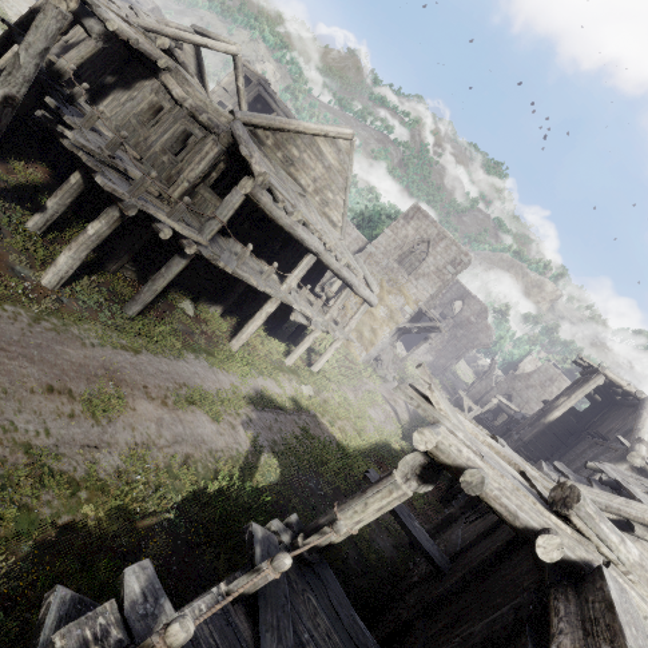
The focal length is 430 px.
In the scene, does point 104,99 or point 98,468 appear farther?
point 104,99

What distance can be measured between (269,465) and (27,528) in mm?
6289

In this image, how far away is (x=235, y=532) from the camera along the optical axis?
8.48 metres

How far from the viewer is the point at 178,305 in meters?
15.6

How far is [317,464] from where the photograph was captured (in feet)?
46.8

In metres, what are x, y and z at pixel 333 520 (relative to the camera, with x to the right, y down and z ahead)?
(0.16, 2.81, 6.34)

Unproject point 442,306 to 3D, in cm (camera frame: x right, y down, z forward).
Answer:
(1532, -233, 5354)

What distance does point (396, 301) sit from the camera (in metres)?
31.1

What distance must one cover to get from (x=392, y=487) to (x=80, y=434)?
533 cm

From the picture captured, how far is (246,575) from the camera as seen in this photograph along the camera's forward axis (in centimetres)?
488

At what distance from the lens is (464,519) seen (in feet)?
43.4

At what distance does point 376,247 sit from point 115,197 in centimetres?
2381

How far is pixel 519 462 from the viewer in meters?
7.16

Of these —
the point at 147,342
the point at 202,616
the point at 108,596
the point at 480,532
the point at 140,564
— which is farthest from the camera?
the point at 147,342

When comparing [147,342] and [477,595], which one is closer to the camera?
[477,595]

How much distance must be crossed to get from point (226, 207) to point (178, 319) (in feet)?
14.5

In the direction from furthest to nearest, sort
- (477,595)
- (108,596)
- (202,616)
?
(477,595) → (108,596) → (202,616)

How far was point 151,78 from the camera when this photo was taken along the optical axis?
1536 centimetres

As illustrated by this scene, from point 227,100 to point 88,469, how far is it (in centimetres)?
3423

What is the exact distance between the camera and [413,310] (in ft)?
101

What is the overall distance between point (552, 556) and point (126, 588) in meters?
4.57

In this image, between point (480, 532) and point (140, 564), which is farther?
point (480, 532)

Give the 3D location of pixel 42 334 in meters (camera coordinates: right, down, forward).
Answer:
(-5.44, 0.17, 8.73)
